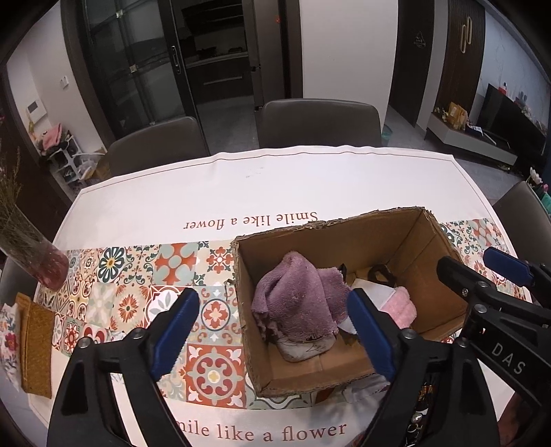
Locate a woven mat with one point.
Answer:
[34,347]

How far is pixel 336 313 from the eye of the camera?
20.9 centimetres

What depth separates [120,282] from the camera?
1.154 ft

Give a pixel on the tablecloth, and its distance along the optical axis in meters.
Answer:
(276, 186), 0.473 meters

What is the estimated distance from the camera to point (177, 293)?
337 millimetres

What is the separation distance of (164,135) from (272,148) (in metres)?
0.341

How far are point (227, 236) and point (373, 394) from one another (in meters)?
0.376

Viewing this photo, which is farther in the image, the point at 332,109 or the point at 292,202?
the point at 332,109

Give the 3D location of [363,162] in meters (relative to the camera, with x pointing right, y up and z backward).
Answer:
(0.242, 0.192, -0.511)

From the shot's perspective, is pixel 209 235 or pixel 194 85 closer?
pixel 209 235

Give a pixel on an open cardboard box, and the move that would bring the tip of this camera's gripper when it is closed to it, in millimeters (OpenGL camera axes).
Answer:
(344, 237), offset (82, 31, -102)

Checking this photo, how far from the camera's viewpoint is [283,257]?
24.1 cm

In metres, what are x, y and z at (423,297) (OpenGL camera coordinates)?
(0.212, -0.090, -0.235)

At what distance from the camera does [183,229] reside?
0.419m

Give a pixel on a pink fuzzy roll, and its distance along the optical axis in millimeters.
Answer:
(403, 308), 230 millimeters

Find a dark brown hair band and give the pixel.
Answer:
(381, 273)

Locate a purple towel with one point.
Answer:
(296, 303)

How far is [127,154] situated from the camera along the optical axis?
552 millimetres

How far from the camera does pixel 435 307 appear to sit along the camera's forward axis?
0.209 metres

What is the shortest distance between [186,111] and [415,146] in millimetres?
2319

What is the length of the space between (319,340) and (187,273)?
0.251 meters

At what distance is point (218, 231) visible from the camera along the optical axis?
16.04 inches

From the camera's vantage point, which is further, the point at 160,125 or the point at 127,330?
the point at 160,125
